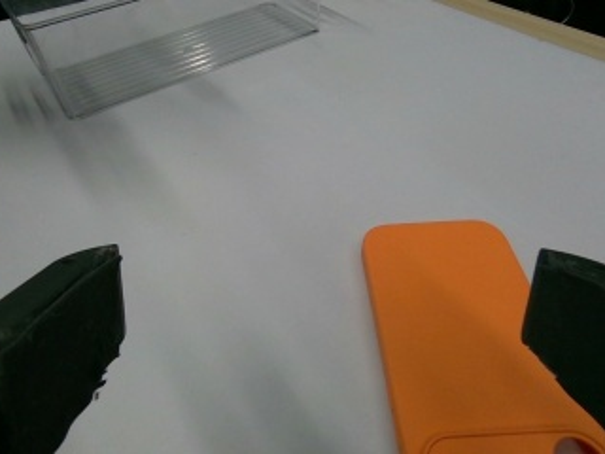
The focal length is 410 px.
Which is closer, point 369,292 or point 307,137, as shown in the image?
point 369,292

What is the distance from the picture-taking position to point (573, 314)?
81 mm

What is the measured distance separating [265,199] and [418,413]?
147mm

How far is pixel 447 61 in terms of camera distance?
1.195 ft

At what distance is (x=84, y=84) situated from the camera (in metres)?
0.351

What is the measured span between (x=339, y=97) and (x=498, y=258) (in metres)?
0.184

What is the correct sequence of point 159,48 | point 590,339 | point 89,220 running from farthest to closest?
point 159,48
point 89,220
point 590,339

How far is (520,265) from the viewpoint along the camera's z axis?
206 millimetres

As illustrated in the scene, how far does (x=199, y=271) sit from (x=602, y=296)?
0.597 ft

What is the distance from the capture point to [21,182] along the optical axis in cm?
27.2

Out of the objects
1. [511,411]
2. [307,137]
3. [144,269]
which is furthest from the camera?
[307,137]

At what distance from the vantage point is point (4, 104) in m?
0.338

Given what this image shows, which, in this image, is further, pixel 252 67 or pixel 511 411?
pixel 252 67

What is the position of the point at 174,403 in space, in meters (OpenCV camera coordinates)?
(-0.055, 0.076, 0.174)

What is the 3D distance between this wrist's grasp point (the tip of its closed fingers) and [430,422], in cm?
9.2

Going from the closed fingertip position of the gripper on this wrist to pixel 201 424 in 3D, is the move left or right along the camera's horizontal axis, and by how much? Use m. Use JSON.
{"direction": "left", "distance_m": 0.045}

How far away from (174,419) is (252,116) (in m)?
0.222

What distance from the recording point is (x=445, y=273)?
0.666 feet

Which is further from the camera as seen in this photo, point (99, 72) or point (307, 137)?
point (99, 72)

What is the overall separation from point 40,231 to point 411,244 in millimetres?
217

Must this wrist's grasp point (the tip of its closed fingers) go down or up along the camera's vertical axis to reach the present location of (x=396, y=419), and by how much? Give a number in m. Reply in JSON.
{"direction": "down", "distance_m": 0.068}

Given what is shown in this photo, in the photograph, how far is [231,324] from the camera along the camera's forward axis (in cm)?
19.9

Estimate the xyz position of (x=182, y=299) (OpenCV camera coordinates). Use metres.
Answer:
(-0.062, 0.037, 0.209)

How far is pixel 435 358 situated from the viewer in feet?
0.572

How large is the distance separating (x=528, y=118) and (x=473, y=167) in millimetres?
77

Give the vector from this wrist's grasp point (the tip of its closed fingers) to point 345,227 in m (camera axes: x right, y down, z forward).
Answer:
(0.021, -0.006, 0.126)

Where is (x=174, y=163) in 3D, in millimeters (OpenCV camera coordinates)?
(-88, -44, 280)
